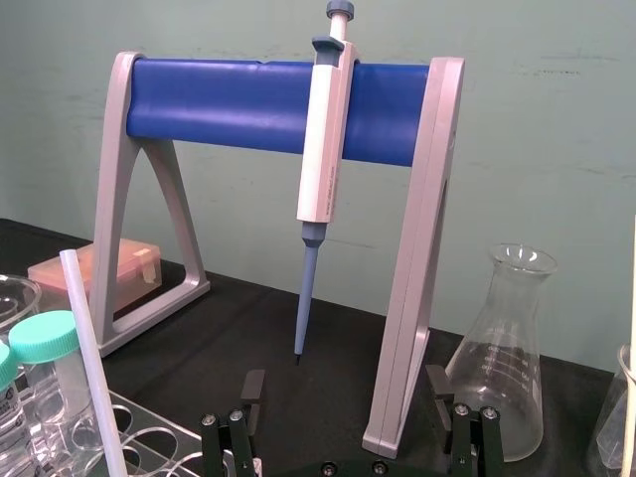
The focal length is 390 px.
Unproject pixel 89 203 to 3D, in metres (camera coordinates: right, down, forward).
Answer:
(-0.627, -0.113, 1.050)

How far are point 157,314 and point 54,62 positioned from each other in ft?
2.77

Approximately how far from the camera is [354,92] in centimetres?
27.2

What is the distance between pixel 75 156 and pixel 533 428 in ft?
3.74

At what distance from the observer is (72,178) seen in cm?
104.7

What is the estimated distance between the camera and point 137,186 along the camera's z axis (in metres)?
0.95

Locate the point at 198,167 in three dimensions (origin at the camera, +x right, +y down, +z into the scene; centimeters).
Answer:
(-26.9, -16.8, 84.9)

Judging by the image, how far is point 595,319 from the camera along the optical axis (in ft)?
1.98

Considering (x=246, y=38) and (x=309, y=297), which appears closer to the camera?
(x=309, y=297)

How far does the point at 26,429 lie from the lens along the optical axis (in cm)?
20.5

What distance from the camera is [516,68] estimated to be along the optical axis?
53.9 centimetres

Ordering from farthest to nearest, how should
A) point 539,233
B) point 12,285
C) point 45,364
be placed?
point 539,233
point 12,285
point 45,364

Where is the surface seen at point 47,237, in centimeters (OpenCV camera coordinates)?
(-45.5, -1.3, 64.3)

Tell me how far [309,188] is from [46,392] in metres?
0.19

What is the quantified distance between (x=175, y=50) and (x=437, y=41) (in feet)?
1.67

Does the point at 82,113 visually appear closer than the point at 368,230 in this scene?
No

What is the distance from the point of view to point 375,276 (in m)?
0.76

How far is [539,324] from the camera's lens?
25.34 inches

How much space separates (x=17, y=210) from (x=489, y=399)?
1.45 metres

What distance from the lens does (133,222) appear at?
100.4cm

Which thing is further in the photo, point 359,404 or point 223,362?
point 223,362

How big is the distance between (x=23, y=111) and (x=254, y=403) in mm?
1240

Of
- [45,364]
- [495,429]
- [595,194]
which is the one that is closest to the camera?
[495,429]
